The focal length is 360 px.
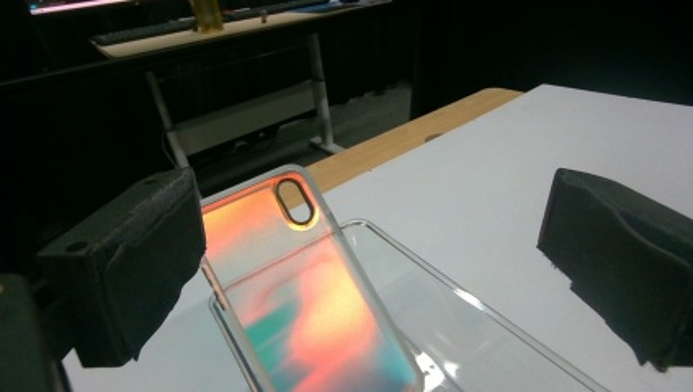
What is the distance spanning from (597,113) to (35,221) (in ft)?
5.85

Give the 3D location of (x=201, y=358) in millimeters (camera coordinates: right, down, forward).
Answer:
(-92, 105, 226)

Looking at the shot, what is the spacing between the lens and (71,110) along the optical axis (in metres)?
1.24

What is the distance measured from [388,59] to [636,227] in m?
2.58

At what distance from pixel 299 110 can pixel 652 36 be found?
1345mm

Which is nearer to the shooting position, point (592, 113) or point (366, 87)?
point (592, 113)

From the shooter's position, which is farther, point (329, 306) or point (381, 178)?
point (381, 178)

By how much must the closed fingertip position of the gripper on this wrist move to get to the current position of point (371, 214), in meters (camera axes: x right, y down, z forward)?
(0.015, 0.012, 0.226)

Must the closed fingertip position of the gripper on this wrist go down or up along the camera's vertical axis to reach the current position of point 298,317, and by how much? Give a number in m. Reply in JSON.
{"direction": "down", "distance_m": 0.056}

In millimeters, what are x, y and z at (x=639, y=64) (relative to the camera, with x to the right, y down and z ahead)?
(690, -306, 821)

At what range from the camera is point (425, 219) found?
324 mm

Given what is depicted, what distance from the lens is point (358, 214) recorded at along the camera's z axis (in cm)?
34.0

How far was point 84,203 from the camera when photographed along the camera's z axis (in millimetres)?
1382

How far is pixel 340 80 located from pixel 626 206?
2367 millimetres

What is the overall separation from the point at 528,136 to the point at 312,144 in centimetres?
155.0

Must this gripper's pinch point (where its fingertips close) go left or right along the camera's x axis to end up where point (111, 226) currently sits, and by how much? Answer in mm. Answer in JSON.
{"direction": "left", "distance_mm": 52}

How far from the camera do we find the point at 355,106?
2351 mm

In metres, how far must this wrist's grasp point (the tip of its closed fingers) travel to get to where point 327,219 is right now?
0.10

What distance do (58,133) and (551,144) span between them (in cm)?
153.1

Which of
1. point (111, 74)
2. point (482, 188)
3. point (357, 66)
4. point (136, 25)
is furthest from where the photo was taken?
point (357, 66)

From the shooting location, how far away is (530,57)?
3.457ft

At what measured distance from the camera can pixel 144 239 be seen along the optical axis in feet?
0.22

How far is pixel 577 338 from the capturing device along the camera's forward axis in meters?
0.21

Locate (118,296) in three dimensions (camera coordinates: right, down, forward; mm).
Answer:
(-39, 17, 61)

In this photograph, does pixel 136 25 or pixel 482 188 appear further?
pixel 136 25

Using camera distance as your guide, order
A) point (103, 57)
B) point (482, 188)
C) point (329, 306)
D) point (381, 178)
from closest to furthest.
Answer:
point (329, 306) → point (482, 188) → point (381, 178) → point (103, 57)

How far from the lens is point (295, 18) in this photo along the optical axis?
1.13 meters
